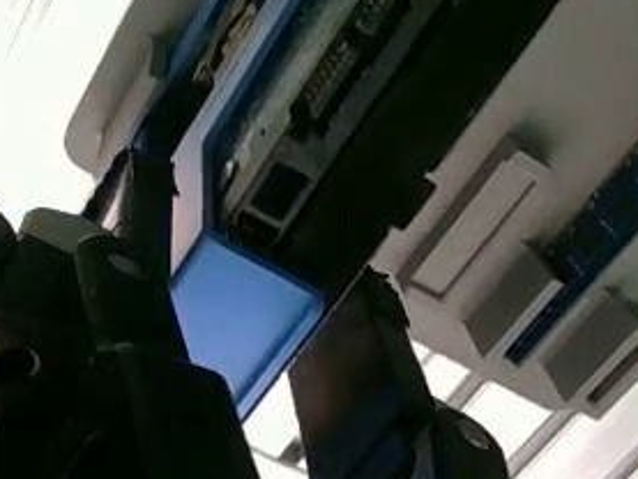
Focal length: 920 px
The range from the camera to the spot at pixel column 620, row 166 is 30 centimetres.
The spot at pixel column 35, row 335 appears at a camera distance of 10 centimetres.
The spot at pixel column 51, row 302 sits 10 centimetres from the camera.
From the look of it, the spot at pixel column 282, row 24 is 15 centimetres from the camera.
Along the camera's viewing axis, the spot at pixel column 35, row 464 is 10 centimetres out.
Looking through the camera, the spot at pixel column 574, row 139 is about 29 centimetres away.
The depth of the spot at pixel column 215, row 256 is 13 centimetres.
